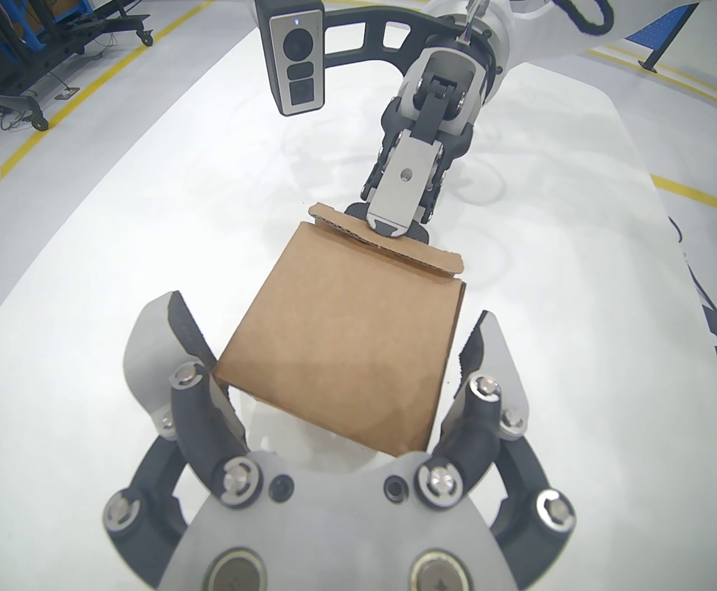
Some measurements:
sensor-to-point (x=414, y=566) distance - 5 cm.
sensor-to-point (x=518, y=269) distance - 23 cm.
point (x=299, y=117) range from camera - 29 cm.
